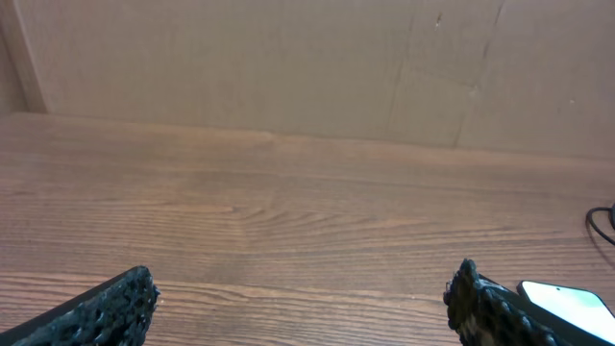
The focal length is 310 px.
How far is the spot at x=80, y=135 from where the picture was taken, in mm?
Approximately 545 mm.
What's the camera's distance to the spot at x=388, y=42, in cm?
Approximately 54.9 cm.
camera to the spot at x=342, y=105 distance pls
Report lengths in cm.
Approximately 60.2 cm.
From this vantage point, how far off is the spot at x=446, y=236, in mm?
Approximately 386 mm.
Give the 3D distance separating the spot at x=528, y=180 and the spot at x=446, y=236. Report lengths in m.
Approximately 0.268 m.
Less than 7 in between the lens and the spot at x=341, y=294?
No.
